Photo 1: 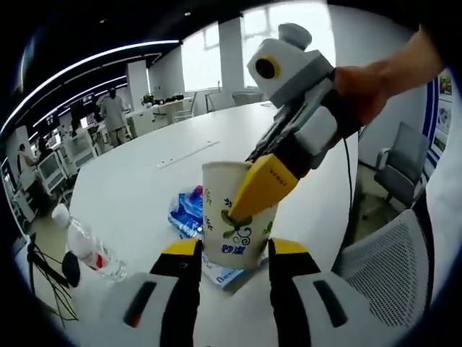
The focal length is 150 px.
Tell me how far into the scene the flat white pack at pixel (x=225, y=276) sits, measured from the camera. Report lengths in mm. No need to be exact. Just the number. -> 194
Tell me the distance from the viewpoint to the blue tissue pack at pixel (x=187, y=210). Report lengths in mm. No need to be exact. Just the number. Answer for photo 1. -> 291
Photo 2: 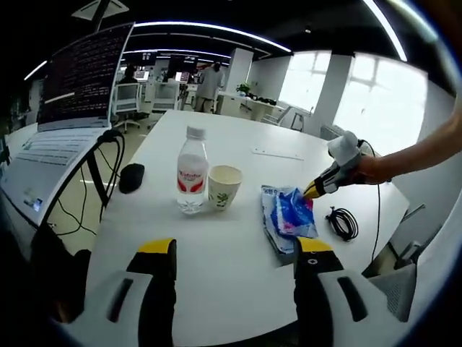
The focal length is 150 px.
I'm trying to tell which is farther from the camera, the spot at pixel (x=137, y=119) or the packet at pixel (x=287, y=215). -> spot at pixel (x=137, y=119)
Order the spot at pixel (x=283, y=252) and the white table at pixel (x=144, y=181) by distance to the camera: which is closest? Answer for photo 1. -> spot at pixel (x=283, y=252)
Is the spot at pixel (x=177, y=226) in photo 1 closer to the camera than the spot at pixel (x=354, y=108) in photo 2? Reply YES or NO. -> YES.
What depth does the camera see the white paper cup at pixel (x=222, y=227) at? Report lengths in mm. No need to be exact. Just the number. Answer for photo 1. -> 104
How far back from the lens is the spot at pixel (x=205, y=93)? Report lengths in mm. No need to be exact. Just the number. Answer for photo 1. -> 3400
